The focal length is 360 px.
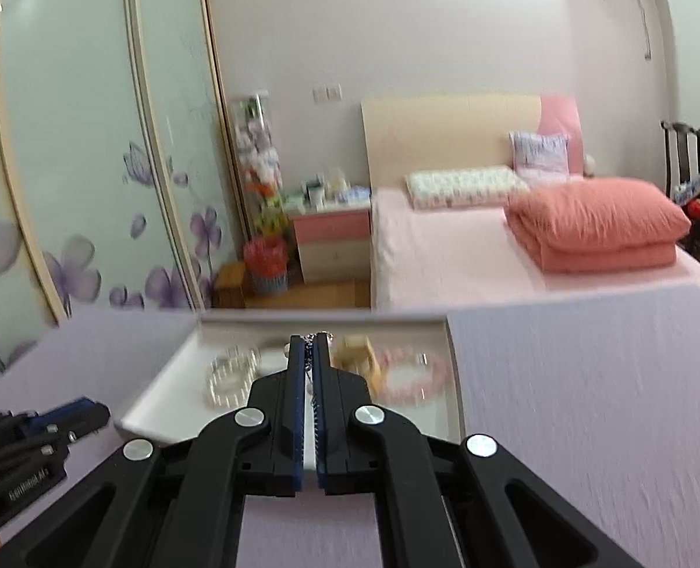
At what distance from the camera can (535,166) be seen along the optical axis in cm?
191.9

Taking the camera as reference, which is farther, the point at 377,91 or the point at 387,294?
the point at 377,91

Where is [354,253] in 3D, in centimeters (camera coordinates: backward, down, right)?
(-210.4, -18.0, 2.4)

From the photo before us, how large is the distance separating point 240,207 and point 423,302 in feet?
5.478

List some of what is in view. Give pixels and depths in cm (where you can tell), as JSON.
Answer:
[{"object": "thin silver dangling earring", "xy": [310, 371]}, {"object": "tray", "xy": [168, 396], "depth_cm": 37.0}]

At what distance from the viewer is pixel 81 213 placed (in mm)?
962

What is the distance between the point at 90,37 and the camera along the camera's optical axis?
33.55 inches

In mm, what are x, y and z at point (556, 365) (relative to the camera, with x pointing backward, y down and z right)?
(-357, 96, 238)

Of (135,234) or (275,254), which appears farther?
(275,254)

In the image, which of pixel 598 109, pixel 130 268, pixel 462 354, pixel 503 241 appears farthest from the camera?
pixel 598 109

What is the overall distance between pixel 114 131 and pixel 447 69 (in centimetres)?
190.3

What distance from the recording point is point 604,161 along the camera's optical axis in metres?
2.051

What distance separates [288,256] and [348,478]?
2.223m

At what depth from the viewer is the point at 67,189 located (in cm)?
88.4

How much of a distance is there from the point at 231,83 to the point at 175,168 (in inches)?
34.55

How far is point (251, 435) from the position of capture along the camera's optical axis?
0.238 feet

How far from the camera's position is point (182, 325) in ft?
1.680

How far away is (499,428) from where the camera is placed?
0.983 ft
